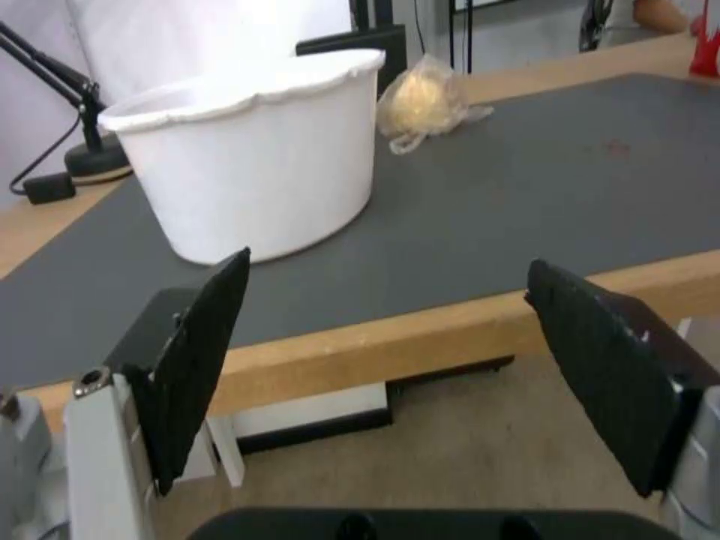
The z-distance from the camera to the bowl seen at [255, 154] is 23.4 cm.
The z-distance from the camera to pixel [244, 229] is 25.9 cm.
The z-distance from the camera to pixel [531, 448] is 103.1 cm.
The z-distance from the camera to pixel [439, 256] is 25.2 cm.
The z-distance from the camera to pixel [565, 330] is 10.3 cm.
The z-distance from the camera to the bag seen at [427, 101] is 43.8 cm.
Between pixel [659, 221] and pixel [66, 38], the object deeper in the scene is pixel [66, 38].
